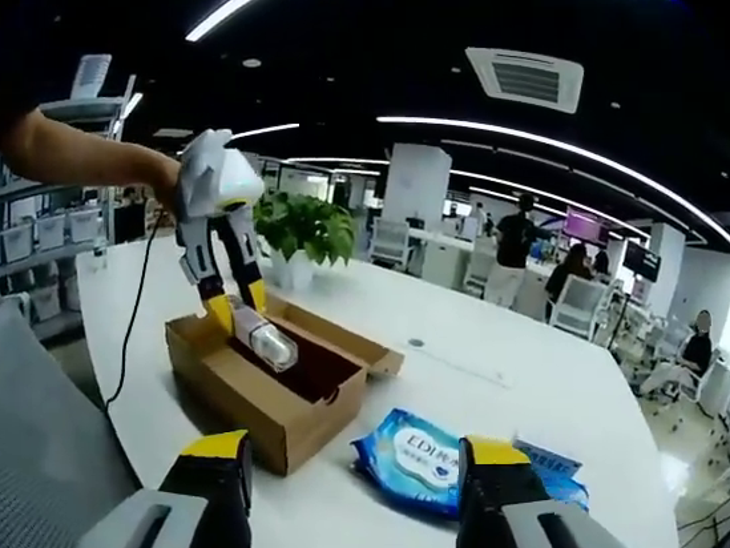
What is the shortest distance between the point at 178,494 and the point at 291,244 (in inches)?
28.21

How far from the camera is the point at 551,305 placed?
2.282 m

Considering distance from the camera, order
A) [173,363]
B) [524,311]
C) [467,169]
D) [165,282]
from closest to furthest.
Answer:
[173,363], [165,282], [524,311], [467,169]

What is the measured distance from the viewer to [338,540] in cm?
18.1

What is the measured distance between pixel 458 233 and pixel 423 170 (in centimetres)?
145.0

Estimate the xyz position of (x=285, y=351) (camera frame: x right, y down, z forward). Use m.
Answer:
(-0.072, 0.070, 0.241)

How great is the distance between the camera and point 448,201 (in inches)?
230.79

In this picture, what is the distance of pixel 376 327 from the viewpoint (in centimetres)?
68.9

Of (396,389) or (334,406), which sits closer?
(334,406)

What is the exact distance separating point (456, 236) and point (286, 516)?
5.583 meters

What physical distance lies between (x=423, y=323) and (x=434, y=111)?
154.86 inches

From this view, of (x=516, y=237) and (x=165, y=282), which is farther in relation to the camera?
(x=516, y=237)

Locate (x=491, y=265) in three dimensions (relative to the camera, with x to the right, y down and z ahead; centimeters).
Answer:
(139.3, -12.1, 289.7)

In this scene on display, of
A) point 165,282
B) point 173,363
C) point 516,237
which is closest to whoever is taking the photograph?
point 173,363

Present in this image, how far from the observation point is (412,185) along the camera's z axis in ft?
18.058

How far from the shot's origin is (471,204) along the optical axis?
578.6cm

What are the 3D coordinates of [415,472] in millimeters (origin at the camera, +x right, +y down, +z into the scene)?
(59, 218, 252)

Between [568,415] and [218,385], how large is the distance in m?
0.629

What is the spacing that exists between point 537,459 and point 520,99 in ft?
9.671

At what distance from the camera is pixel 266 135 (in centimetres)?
544.9

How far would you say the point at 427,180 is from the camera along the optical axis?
5443 millimetres

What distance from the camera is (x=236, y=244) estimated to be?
0.278m

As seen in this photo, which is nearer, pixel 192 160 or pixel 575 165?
pixel 192 160
